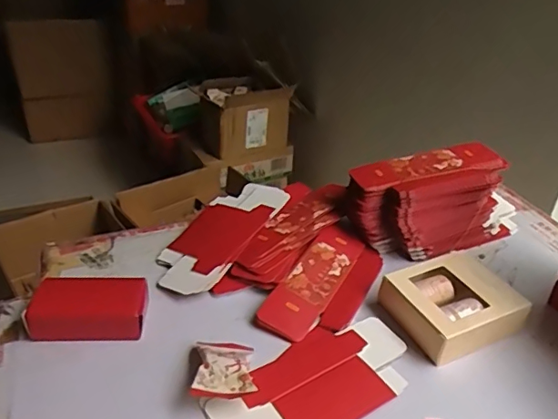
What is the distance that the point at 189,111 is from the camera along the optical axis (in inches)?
81.65

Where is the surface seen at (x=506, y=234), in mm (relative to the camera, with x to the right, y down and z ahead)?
(282, 31, 621)

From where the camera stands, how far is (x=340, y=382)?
423 millimetres

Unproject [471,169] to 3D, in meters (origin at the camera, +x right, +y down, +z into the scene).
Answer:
(0.218, -0.045, 0.567)

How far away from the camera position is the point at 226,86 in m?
1.799

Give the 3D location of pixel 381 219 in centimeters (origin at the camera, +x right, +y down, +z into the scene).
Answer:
(11.6, 1.1, 56.8)

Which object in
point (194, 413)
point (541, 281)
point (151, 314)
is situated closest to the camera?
point (194, 413)

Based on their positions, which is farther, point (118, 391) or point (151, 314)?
point (151, 314)

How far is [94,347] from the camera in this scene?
1.491ft

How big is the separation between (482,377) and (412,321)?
0.243 feet

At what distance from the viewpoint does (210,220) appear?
0.599 meters

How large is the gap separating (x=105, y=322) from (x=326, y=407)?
0.205 meters

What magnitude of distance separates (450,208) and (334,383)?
0.251 m

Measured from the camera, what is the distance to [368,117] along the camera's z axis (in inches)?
73.34

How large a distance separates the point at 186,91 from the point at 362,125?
712 millimetres

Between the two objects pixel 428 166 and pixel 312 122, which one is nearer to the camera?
pixel 428 166

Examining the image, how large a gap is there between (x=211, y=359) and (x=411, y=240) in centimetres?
26.4

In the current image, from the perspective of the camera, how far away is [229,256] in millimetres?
535

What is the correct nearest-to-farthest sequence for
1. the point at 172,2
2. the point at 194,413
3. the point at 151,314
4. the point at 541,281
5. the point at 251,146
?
the point at 194,413 → the point at 151,314 → the point at 541,281 → the point at 251,146 → the point at 172,2

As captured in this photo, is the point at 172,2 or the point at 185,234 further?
the point at 172,2

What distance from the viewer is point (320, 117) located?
1.867m

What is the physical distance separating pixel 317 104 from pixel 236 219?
4.328 feet

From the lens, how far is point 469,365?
452 mm
